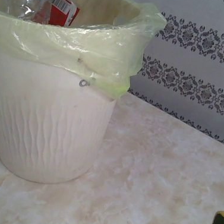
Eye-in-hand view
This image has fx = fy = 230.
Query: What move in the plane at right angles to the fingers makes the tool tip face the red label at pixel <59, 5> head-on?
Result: 61 mm left and 98 mm up
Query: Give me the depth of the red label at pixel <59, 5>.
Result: 396 mm
